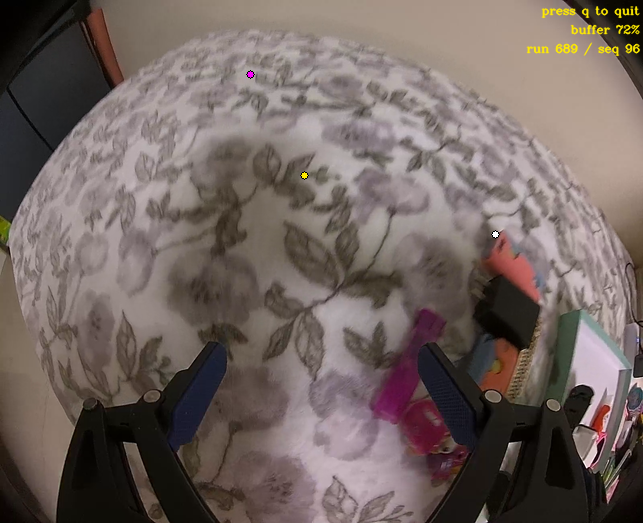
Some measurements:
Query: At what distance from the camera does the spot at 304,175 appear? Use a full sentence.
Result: The estimated depth of the spot at 304,175 from the camera is 19.6 centimeters.
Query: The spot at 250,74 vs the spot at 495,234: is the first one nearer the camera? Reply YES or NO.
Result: NO
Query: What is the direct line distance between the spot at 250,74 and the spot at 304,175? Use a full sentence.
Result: The 3D distance between the spot at 250,74 and the spot at 304,175 comes to 22.9 centimeters.
